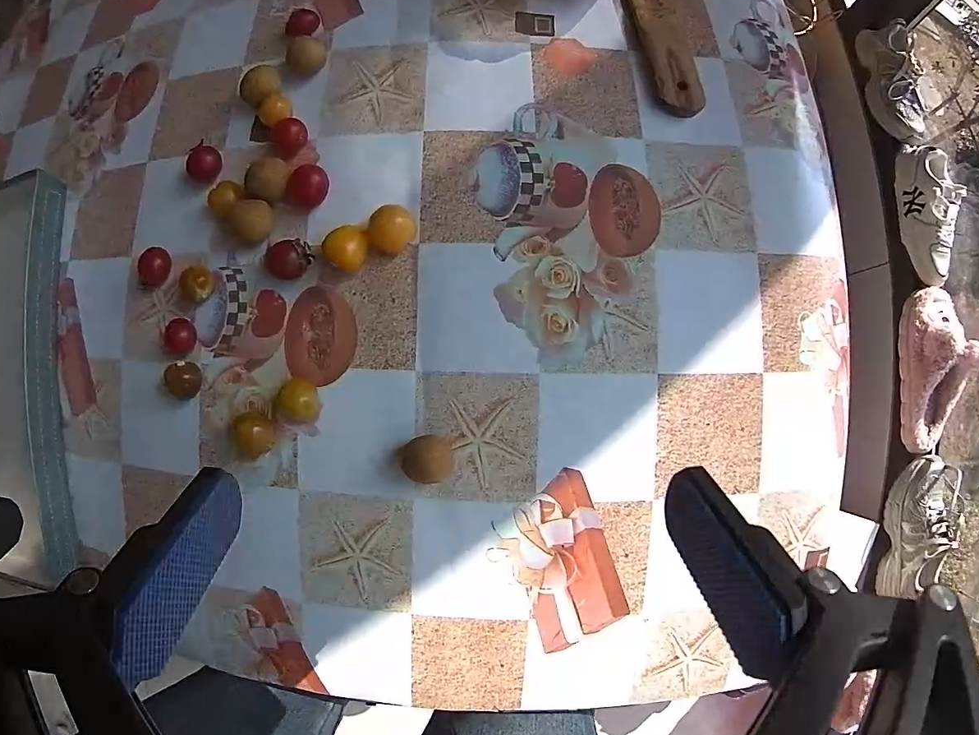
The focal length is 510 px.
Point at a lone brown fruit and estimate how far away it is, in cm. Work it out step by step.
Position in the image: (427, 459)
Endpoints: (423, 434), (423, 484)
Span in pixels = 484 - 434 = 50 px
Physical span ≈ 2.4 cm
Distance from the camera = focal length × physical span / span in pixels = 510 × 2.4 / 50 = 24.5 cm
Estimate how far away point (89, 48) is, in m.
0.299
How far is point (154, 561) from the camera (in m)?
0.069
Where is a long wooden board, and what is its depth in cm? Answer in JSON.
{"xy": [661, 39], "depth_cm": 25.3}
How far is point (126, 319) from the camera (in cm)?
26.7
